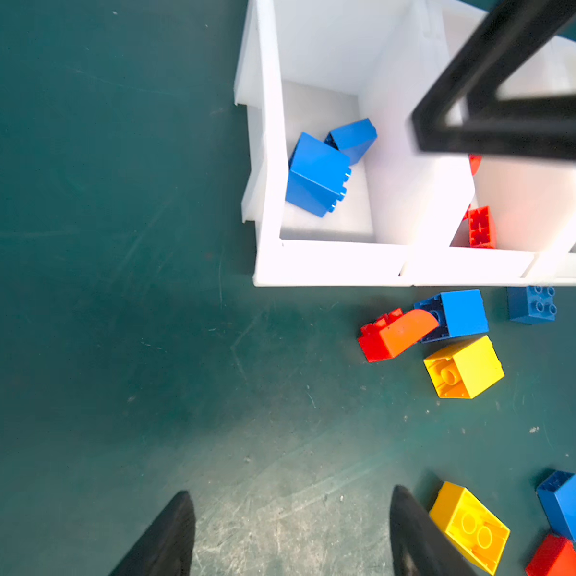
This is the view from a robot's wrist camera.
With a dark bar growing down from the image's top, would the yellow lego at column 464, row 368 stay uncovered longer than the blue brick at column 563, row 497?
Answer:
no
From the camera's view, which side of the blue brick at column 563, row 497 faces away from the yellow lego at column 464, row 368, left or right, so a sideways reach there won't hit the yellow lego at column 464, row 368?
Answer:
right
Which gripper side, left or right, should face the blue brick at column 563, row 497 for a sideways push, as the camera sees it?
Answer:
right
To tow the yellow lego at column 464, row 368 toward the nearer side edge of the picture, do you pull it right?
Answer:
yes
